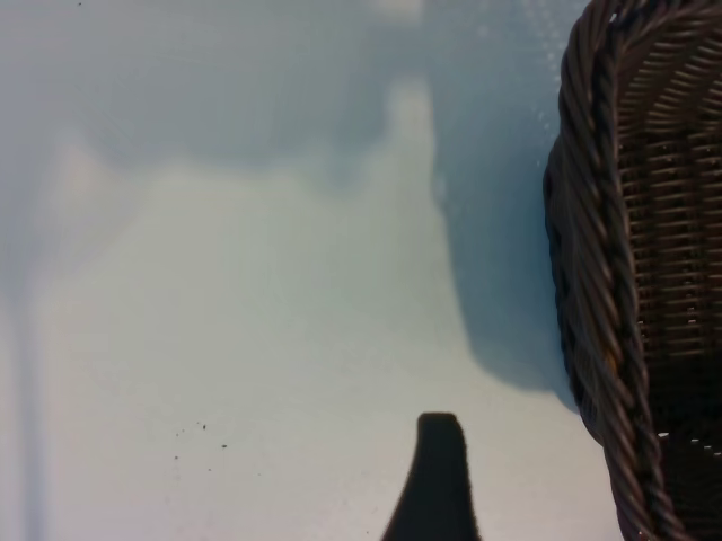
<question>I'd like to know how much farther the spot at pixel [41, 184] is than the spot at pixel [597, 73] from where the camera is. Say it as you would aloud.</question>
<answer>Six centimetres</answer>
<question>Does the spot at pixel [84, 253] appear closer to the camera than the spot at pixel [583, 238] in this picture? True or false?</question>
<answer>False</answer>
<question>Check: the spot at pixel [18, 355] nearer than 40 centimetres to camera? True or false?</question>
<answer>True</answer>
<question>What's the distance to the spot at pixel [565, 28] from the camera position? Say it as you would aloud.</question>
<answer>Thirty-two centimetres</answer>
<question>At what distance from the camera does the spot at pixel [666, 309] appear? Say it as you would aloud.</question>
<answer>Thirty-one centimetres</answer>
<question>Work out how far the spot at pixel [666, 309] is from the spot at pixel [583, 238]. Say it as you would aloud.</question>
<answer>Thirteen centimetres</answer>
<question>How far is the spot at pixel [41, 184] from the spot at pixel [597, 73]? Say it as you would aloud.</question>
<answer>Twenty-five centimetres</answer>
